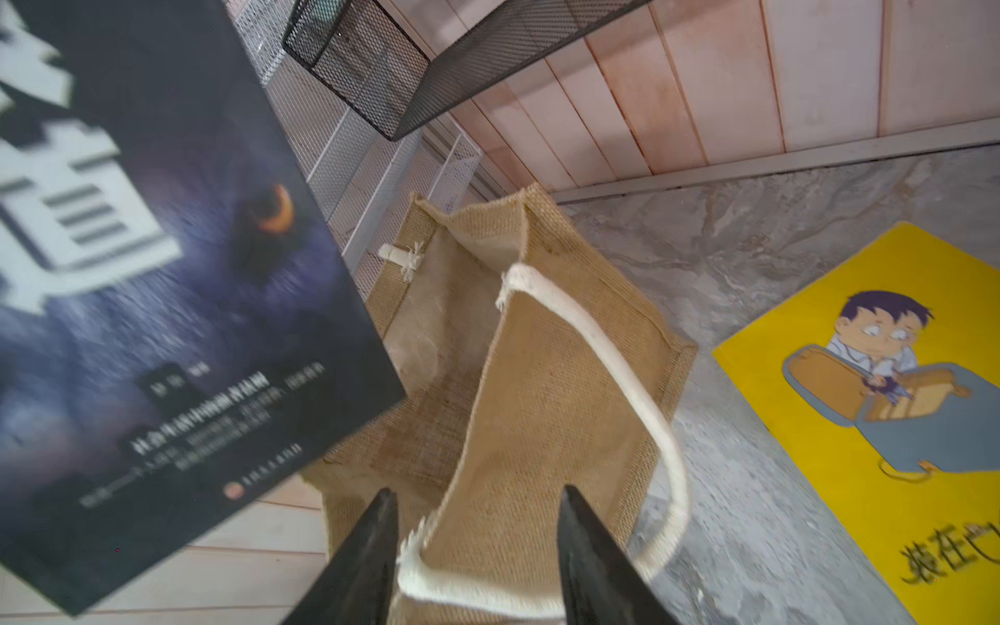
Looking down the gripper's axis, the fingertips are behind the canvas bag @ (540, 405) by 0.113 metres.
The arm's lateral step to align the jaws with the canvas bag @ (540, 405) is 0.037 metres to the right.
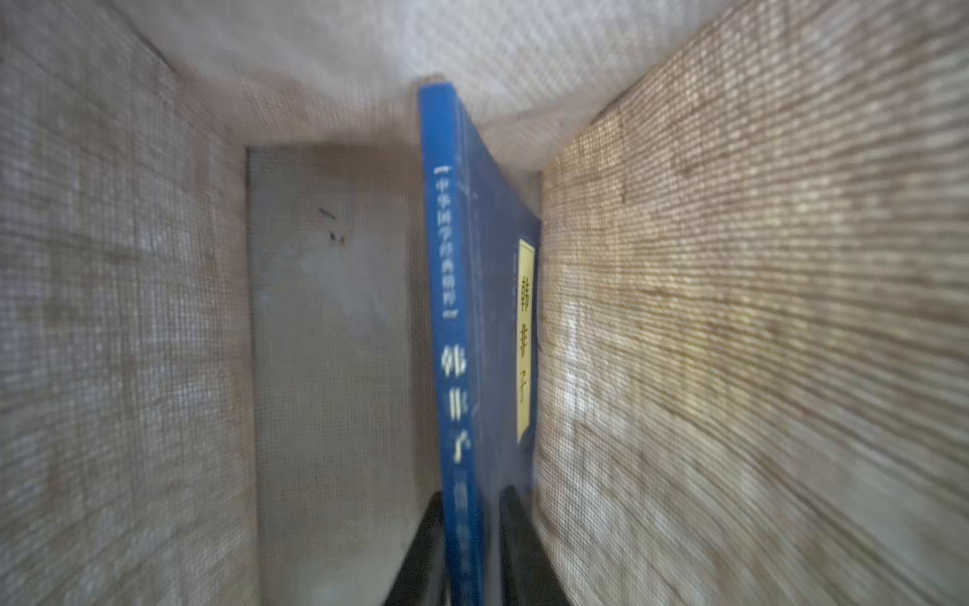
The arm's lateral step to align the jaws with the navy book @ (456, 262) is 0.004 metres to the left.
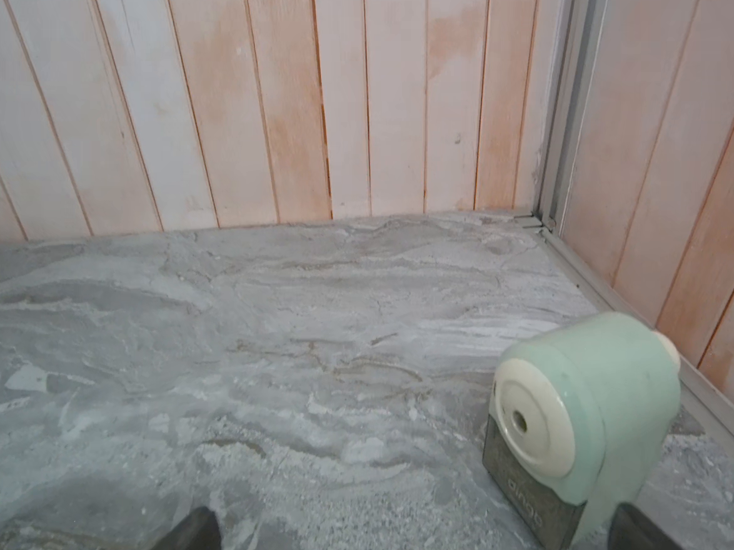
The arm's lateral step to align the jaws with the mint-green pencil sharpener @ (588, 415) is 0.061 metres to the right.
